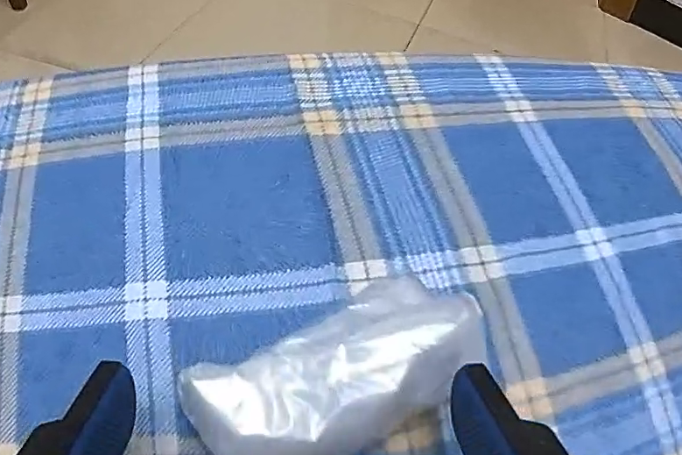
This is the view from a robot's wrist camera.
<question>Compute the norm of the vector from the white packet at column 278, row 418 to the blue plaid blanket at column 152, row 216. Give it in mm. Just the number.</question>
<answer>86</answer>
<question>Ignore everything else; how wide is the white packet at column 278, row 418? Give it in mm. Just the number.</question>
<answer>32</answer>
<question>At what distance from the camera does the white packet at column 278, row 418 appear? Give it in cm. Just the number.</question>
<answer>11.3</answer>
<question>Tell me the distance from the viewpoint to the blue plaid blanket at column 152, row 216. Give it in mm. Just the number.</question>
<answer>173</answer>
